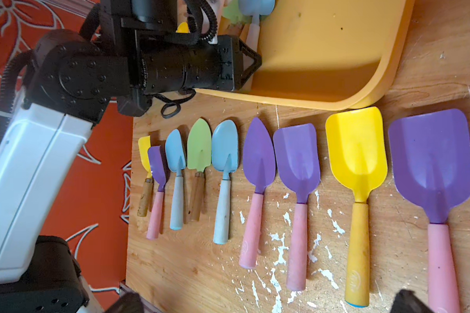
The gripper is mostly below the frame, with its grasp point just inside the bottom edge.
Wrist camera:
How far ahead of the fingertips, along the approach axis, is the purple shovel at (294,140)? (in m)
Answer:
0.275m from the fingertips.
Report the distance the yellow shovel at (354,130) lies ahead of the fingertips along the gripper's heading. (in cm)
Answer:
Approximately 22.8cm.
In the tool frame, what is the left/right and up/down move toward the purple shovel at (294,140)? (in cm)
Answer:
Go 3.5cm to the right and 5.6cm down.
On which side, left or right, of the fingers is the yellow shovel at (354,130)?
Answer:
right
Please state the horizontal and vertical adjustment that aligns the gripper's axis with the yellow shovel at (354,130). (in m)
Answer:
Move 0.101m to the right and 0.024m down.
